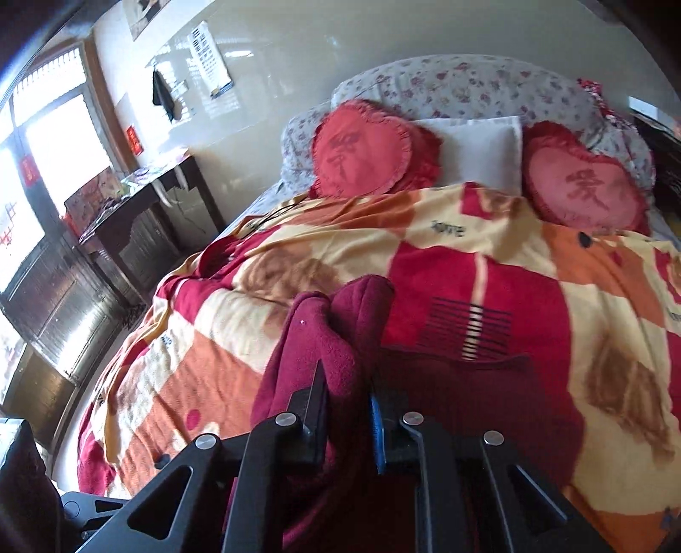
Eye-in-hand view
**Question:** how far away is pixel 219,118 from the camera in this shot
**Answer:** ~112.0 centimetres.

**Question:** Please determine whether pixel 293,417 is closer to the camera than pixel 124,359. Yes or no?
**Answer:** Yes.

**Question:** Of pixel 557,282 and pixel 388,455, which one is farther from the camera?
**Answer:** Pixel 557,282.

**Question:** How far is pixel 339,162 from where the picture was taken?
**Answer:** ~63.2 centimetres.

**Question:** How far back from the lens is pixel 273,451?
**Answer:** ~6.4 centimetres.

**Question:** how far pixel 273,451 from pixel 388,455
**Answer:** ~3.3 centimetres.

